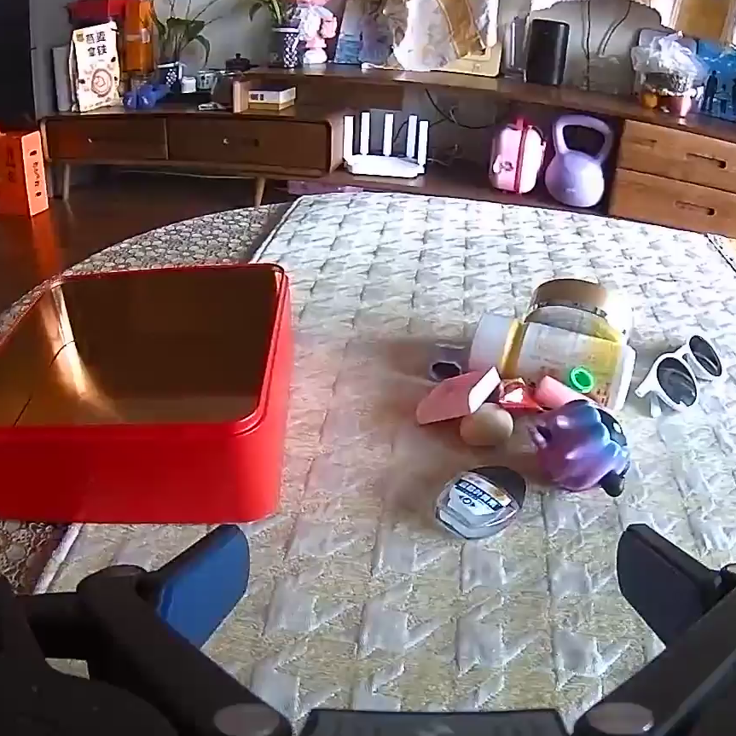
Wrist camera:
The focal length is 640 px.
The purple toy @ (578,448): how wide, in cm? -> roughly 5.0cm
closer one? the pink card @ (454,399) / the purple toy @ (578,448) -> the purple toy
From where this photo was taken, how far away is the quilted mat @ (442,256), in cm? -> roughly 62.5cm
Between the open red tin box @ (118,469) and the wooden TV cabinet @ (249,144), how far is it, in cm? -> roughly 181.1cm
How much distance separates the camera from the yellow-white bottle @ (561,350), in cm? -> roughly 41.0cm
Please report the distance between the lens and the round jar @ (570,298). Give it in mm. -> roughly 420mm
